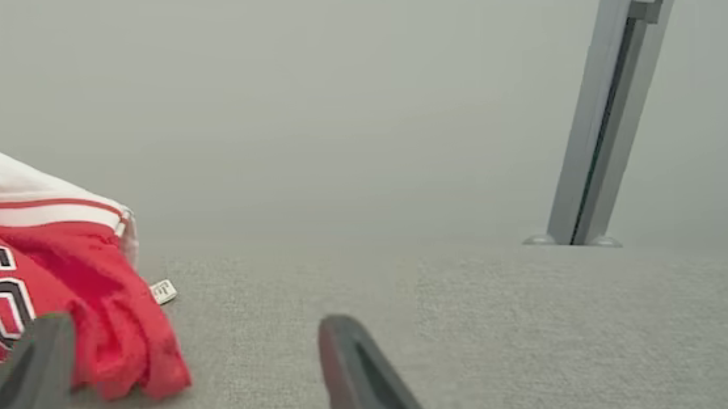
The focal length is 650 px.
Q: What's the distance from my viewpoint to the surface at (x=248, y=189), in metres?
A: 0.761 m.
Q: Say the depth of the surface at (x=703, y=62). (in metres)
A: 0.738 m.
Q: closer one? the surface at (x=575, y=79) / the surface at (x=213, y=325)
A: The surface at (x=213, y=325).
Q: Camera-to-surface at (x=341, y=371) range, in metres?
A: 0.091 m.
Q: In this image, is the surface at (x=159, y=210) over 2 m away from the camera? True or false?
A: False.
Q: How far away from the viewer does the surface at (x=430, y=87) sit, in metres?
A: 0.729 m.
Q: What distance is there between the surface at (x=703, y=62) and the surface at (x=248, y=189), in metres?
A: 0.484 m.
